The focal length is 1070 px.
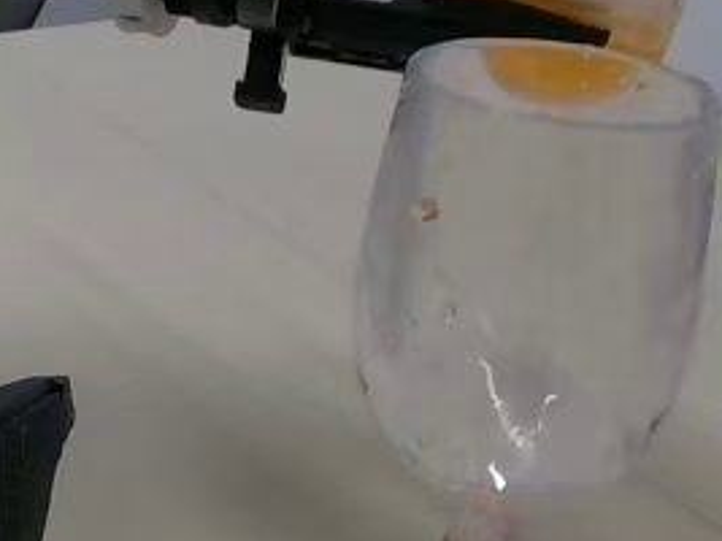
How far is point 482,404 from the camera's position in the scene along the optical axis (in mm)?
200

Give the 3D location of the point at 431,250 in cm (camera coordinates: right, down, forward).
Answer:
(1.2, -0.3, 19.1)

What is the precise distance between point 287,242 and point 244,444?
15.7 cm

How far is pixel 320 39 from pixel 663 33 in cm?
7.6

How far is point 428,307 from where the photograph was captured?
19.6 centimetres

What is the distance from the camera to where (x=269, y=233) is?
50.8cm

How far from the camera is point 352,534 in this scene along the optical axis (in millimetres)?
328

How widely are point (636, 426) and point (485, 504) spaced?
3.6 centimetres

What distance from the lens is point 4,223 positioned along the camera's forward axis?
0.487 metres

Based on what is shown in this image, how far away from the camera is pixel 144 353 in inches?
15.93

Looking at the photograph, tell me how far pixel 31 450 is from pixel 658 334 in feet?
0.448

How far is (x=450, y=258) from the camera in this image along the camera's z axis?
0.625 ft

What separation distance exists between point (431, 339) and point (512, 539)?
62 mm

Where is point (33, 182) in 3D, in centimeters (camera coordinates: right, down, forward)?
(-16.4, -4.3, 52.9)

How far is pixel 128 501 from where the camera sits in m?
0.331

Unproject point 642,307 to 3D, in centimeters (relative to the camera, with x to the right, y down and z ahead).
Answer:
(5.0, 0.7, 19.4)

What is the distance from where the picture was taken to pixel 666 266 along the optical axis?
193 millimetres
